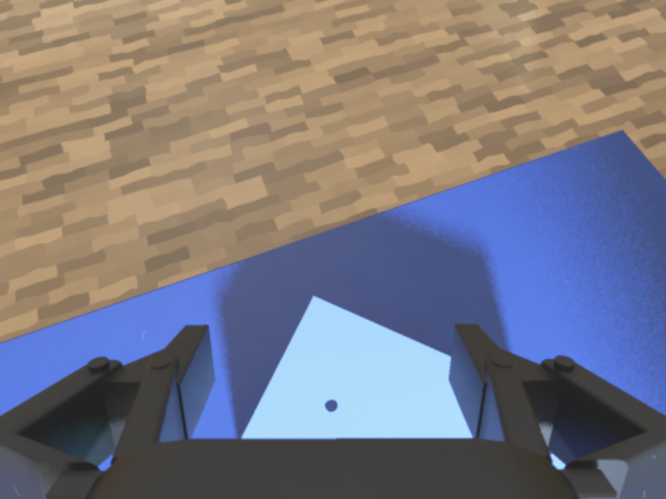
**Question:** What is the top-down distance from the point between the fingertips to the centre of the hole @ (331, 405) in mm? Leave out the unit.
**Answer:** 5

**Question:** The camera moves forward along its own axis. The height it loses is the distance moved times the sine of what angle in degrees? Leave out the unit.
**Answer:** 65

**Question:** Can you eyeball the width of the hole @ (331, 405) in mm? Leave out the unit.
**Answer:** 7

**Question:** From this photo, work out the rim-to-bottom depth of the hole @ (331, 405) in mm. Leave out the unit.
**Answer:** 6

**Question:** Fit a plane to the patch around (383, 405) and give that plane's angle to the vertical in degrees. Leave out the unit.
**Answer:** 90

